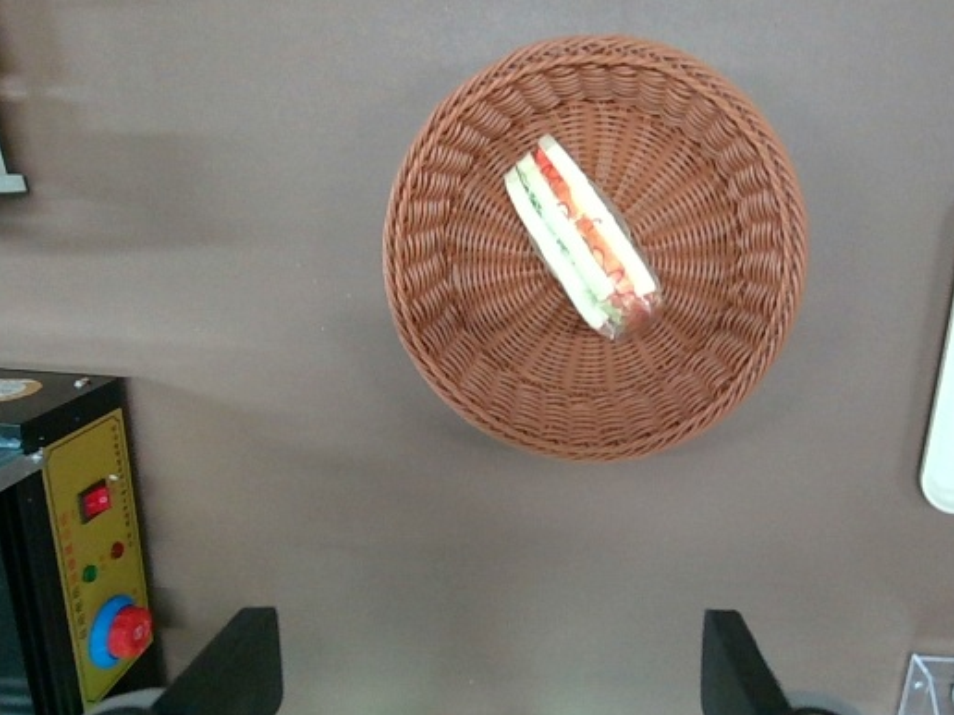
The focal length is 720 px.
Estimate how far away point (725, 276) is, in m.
0.538
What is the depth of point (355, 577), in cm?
64.8
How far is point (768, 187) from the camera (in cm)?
48.5
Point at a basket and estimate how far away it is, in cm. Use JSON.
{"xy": [453, 309], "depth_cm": 55.2}
